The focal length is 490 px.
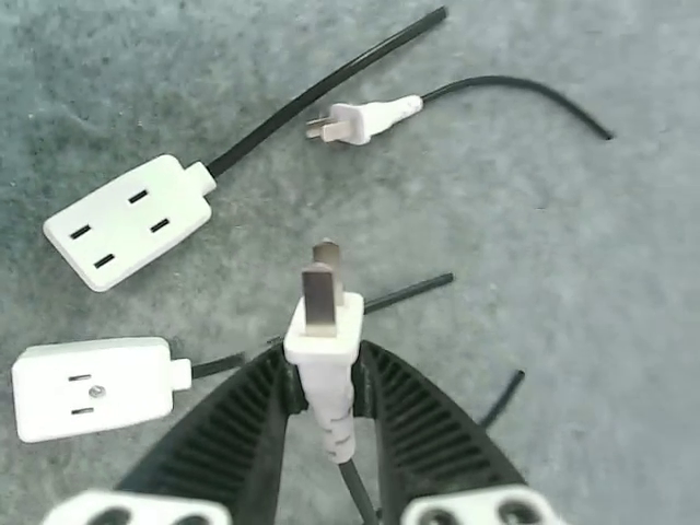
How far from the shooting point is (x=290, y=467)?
21.9 centimetres

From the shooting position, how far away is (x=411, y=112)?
0.21 m

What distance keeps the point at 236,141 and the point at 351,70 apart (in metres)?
0.06

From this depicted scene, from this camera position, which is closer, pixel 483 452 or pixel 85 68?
pixel 483 452

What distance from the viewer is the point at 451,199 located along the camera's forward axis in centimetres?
22.9

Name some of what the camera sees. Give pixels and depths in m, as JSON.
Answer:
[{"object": "white two-prong plug", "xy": [324, 340], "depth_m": 0.115}, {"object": "white single outlet", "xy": [94, 387], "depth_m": 0.172}, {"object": "white double outlet", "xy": [127, 222], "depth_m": 0.169}]

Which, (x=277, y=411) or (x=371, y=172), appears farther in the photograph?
(x=371, y=172)

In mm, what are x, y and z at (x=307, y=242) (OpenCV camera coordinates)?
(-22, -9, 206)

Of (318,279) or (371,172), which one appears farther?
(371,172)

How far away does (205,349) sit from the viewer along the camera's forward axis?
200 millimetres

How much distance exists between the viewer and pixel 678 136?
0.28 metres

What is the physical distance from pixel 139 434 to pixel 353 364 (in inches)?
4.86

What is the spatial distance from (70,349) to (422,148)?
0.16 metres

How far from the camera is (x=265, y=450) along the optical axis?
0.10 m

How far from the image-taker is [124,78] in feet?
0.58

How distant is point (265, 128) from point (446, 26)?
9.4 cm

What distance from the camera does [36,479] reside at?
18.6 centimetres

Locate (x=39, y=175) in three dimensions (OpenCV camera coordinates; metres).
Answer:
(-0.111, -0.030, 0.171)
